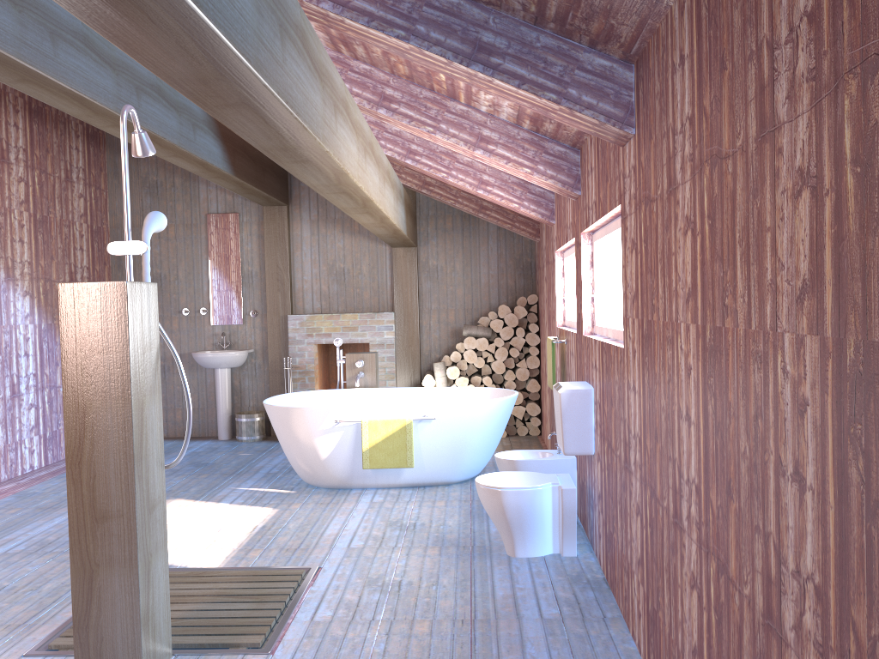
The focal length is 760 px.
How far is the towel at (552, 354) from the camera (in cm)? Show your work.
Edges: (552, 336), (550, 386)
Physical span ≈ 36.3 cm
Apparent span = sqrt((552 - 550)^2 + (386 - 336)^2) = 50 px
Depth = focal length * physical span / apparent span = 760 * 36.3 / 50 = 551.8 cm
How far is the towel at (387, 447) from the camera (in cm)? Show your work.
Edges: (361, 444), (413, 444)
Physical span ≈ 36.7 cm
Apparent span = 413 - 361 = 52 px
Depth = focal length * physical span / apparent span = 760 * 36.7 / 52 = 536.4 cm
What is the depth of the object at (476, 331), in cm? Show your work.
Edges: (462, 331), (493, 333)
Physical span ≈ 31.7 cm
Apparent span = sqrt((493 - 462)^2 + (333 - 331)^2) = 31 px
Depth = focal length * physical span / apparent span = 760 * 31.7 / 31 = 777.2 cm
